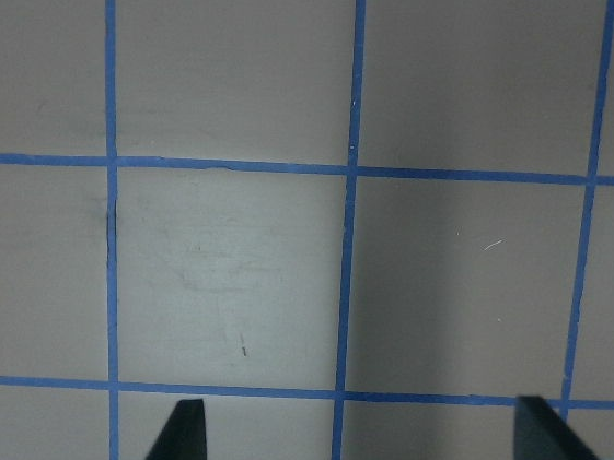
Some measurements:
How far is the brown tabletop at (346, 172) to the spot at pixel (374, 60)? I need it in mm. A rough figure will do. -> Close to 112 millimetres.
How far is the spot at pixel (442, 162) to the spot at pixel (436, 138)? I need it in mm. A rough figure will do. -> Close to 25 millimetres.
How far is the spot at pixel (444, 122) to the spot at pixel (50, 181)? I need it in mm. A rough figure will do. -> Close to 400 millimetres.
How far is the spot at pixel (97, 443) to the spot at pixel (363, 363)? I need it in mm. A rough figure will do. -> Close to 301 millimetres.
What's the depth of the spot at pixel (442, 162) in this frame? I need it in mm. A rough figure will do. -> Roughly 505 millimetres.
